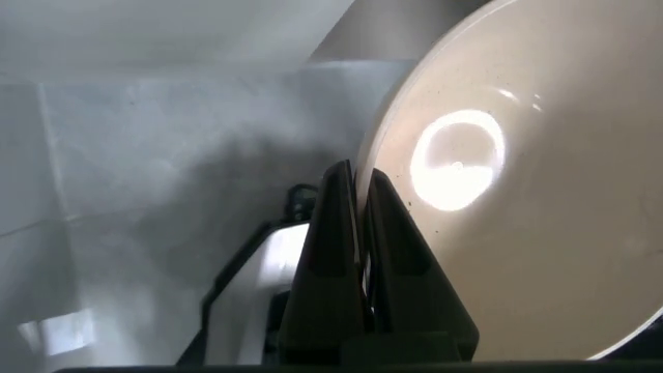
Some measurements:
Please report the distance between the lens and the point at (247, 176). Give it in mm.
=> 694
Please report the distance between the lens and the point at (353, 57). Give it in mm.
=> 638
Which one is farther, camera-wise: the point at (394, 51) or the point at (8, 136)?
=> point at (394, 51)
Depth reading at the point at (423, 171) in mm?
=> 168
The point at (40, 78) or the point at (204, 178): which one is nearer the camera?
=> point at (40, 78)
In three-dimensional space, how far apart are the point at (423, 171) and the point at (394, 51) in mm?
=> 563
